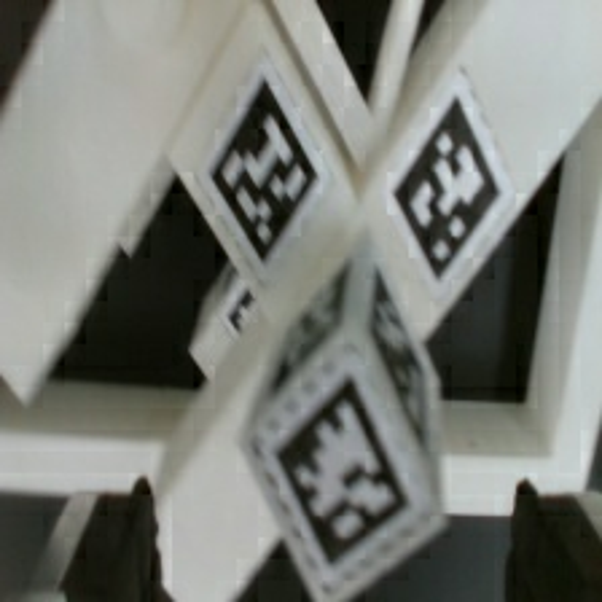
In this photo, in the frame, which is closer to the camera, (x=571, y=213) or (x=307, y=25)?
(x=307, y=25)

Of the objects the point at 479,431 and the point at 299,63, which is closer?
the point at 299,63

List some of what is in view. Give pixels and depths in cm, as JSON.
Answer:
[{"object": "tagged cube", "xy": [345, 431], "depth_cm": 8.6}]

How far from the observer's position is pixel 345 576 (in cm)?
9.4

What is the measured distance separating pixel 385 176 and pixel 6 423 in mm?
199

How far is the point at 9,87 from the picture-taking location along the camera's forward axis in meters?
0.20

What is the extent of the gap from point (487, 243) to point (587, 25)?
0.125ft

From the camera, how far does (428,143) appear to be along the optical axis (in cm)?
11.1

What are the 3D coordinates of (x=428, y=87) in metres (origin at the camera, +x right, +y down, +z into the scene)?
(0.032, -0.031, 0.111)

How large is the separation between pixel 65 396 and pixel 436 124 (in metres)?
0.20

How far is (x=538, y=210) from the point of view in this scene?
0.21 metres

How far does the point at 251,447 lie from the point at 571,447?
192 millimetres

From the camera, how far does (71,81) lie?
0.345 ft

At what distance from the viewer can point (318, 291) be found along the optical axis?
0.368ft

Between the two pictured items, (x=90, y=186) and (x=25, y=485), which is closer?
(x=90, y=186)

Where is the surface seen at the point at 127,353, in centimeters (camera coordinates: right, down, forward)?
(-9.6, 1.7, 23.0)

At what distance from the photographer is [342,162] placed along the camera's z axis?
0.12 meters

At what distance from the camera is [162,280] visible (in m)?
0.22
